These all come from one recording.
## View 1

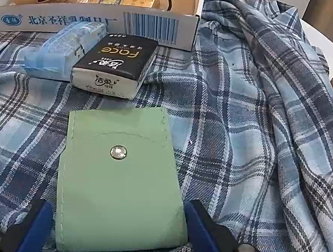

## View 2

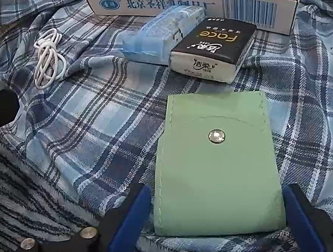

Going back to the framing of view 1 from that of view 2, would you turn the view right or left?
right
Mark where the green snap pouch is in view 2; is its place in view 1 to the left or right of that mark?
left
